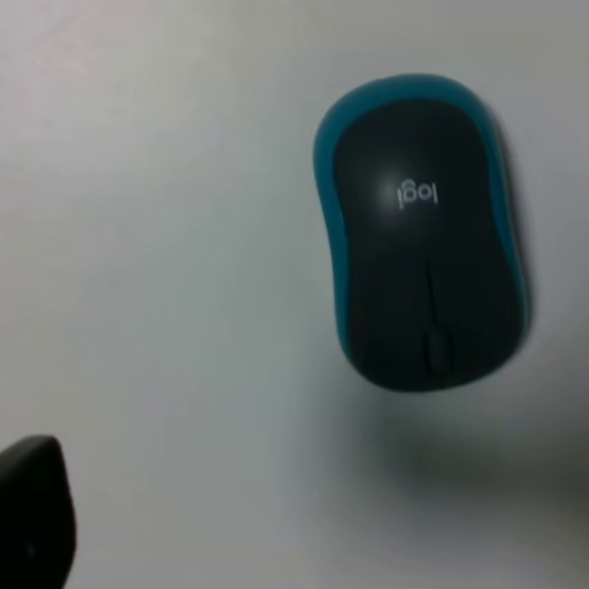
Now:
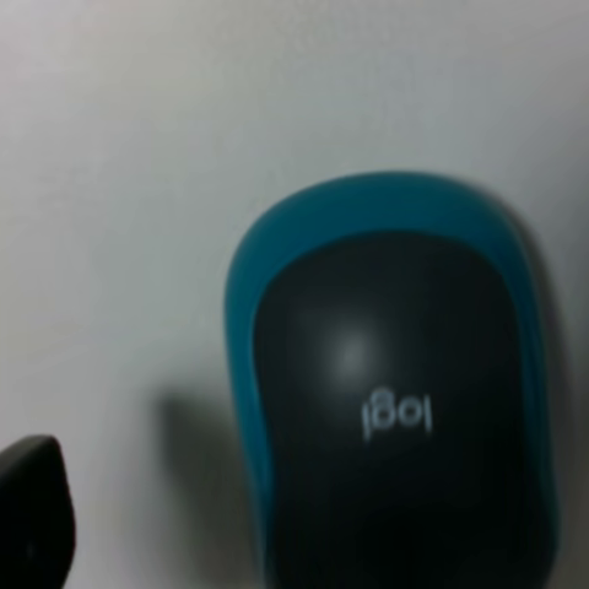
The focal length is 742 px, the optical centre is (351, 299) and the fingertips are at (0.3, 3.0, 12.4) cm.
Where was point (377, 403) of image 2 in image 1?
[405, 188]
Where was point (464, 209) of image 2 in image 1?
[448, 88]
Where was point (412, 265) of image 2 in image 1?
[420, 114]
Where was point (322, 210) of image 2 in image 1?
[365, 94]
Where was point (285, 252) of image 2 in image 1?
[346, 117]
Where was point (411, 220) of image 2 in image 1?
[417, 93]
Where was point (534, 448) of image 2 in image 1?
[500, 224]
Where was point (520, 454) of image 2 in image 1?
[491, 224]
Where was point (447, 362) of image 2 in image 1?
[443, 164]
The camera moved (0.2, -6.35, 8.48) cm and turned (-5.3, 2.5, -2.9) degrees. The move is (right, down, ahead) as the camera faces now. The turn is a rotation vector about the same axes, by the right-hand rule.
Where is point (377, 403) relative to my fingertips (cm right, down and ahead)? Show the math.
Match in image 1: (405, 188)
Lens distortion: small
With the camera's turn undone = (405, 188) rotated by (5.3, -2.5, 2.9) degrees = (381, 119)
Parallax in y = 119 − 403 = -284 px
Pixels from centre = 119 − 299 = -180 px
Depth = (focal length × move down − pixels from centre × move ahead) ÷ parallax = (742 × (-6.35) − (-180) × 8.48) ÷ (-284) = (-4711.7 − (-1526.4)) ÷ (-284) = -3185.3 ÷ (-284) = 11.2 cm
Right of the camera = (x − centre x) × depth ÷ focal length = (377 − 351) × 11.2 ÷ 742 = 0.4 cm
Down from the camera = (y − centre y) × depth ÷ focal length = (403 − 299) × 11.2 ÷ 742 = 1.6 cm
From the fingertips = (right, down, depth) − fingertips = (0.4, 1.6, 11.2) − (0.3, 3.0, 12.4) = (0.1, -1.4, -1.2) cm
Between the fingers? maybe
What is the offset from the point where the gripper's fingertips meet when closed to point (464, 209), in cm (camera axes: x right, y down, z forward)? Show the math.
Match in image 1: (448, 88)
Lens distortion: small
With the camera's turn undone = (448, 88) rotated by (5.3, -2.5, 2.9) degrees = (430, 17)
Parallax in y = 17 − 209 = -192 px
Pixels from centre = 17 − 299 = -282 px
Depth = (focal length × move down − pixels from centre × move ahead) ÷ parallax = (742 × (-6.35) − (-282) × 8.48) ÷ (-192) = (-4711.7 − (-2391.36)) ÷ (-192) = -2320.34 ÷ (-192) = 12.1 cm
Right of the camera = (x − centre x) × depth ÷ focal length = (464 − 351) × 12.1 ÷ 742 = 1.8 cm
Down from the camera = (y − centre y) × depth ÷ focal length = (209 − 299) × 12.1 ÷ 742 = -1.5 cm
From the fingertips = (right, down, depth) − fingertips = (1.8, -1.5, 12.1) − (0.3, 3.0, 12.4) = (1.5, -4.5, -0.3) cm
Between the fingers? no
